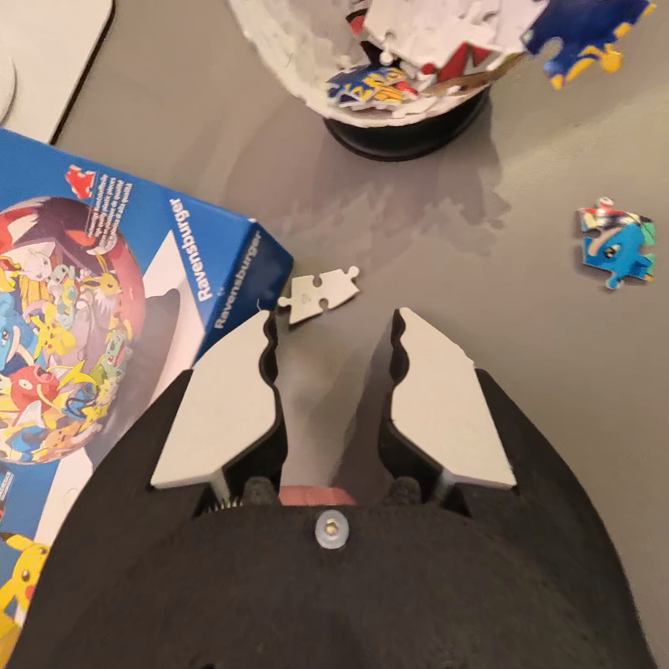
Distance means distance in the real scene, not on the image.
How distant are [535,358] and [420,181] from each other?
10.5 cm

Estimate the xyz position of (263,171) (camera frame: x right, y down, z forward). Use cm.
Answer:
(-4.2, -9.6, 16.5)

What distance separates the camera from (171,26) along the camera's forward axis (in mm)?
184

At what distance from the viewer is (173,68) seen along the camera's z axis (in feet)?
0.596

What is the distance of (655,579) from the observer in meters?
0.116

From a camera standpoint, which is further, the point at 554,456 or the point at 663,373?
the point at 663,373

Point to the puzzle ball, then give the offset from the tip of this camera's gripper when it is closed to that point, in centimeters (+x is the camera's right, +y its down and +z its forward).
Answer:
(380, 47), offset (2.2, -12.8, -0.8)

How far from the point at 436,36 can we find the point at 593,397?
178 mm

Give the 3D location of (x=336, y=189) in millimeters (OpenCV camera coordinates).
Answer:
(1, -80, 156)

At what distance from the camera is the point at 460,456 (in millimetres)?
65

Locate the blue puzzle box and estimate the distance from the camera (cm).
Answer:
(108, 290), 12.0 cm

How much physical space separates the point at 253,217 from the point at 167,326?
85mm

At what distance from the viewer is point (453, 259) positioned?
141 mm

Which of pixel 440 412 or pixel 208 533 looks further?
pixel 440 412

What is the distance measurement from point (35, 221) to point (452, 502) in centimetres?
19.9

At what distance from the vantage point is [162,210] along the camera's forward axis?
0.385ft

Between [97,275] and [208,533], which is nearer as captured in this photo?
[208,533]

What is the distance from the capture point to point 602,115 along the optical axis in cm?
13.3

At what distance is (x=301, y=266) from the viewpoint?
0.512 ft
